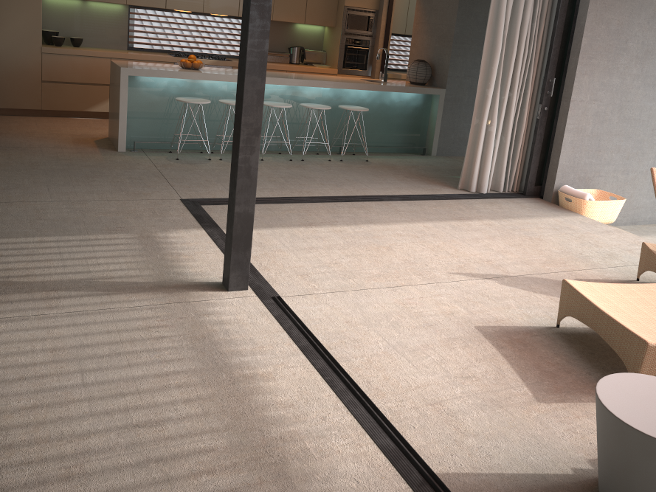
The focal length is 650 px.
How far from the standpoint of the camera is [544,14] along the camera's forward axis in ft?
21.3

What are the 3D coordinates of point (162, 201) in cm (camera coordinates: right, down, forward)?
(-137, -37, 539)

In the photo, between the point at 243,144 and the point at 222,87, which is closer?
the point at 243,144

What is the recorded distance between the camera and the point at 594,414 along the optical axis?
3047 mm

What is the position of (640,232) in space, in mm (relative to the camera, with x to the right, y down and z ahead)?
(3492, -151, 7300)

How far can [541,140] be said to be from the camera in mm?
6823

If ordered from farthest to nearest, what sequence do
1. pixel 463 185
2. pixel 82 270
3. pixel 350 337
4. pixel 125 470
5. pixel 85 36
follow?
1. pixel 85 36
2. pixel 463 185
3. pixel 82 270
4. pixel 350 337
5. pixel 125 470

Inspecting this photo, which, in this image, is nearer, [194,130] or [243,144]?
[243,144]

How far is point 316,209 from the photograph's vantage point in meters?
5.72

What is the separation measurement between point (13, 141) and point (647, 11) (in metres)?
6.81

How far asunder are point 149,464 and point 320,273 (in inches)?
82.4

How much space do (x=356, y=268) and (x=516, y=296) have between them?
41.6 inches

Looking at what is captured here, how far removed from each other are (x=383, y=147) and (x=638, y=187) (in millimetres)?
3085

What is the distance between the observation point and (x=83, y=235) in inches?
175

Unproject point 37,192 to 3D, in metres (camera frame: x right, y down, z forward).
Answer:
(-2.34, -0.43, 5.23)

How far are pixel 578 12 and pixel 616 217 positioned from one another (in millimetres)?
2143

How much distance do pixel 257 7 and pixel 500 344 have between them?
223cm

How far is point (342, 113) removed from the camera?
8078 millimetres

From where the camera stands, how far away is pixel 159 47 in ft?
30.8

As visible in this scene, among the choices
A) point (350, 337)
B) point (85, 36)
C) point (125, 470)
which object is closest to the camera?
point (125, 470)

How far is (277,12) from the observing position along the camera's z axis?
30.8ft

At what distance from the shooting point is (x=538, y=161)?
690 centimetres
